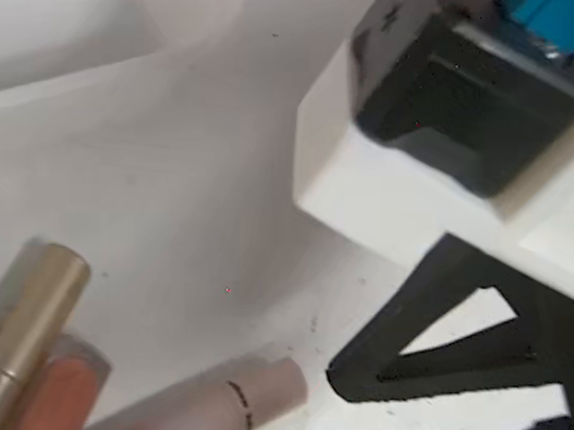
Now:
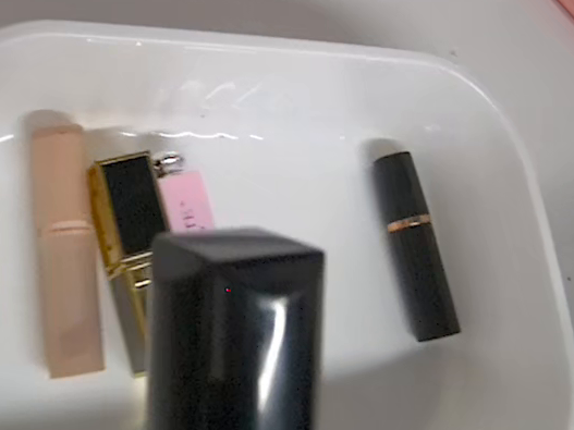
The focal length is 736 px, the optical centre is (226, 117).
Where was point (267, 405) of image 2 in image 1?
moved
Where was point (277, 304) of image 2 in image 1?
moved
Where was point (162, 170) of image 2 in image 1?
out of view
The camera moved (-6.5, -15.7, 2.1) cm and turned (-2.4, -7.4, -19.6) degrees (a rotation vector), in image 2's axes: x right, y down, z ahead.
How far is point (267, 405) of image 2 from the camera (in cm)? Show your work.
Match in image 1: it moved, so can't triangulate
Depth by eye ~ 8.0 cm
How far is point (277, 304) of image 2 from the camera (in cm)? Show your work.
Match in image 1: it moved, so can't triangulate
Depth by eye ~ 8.0 cm
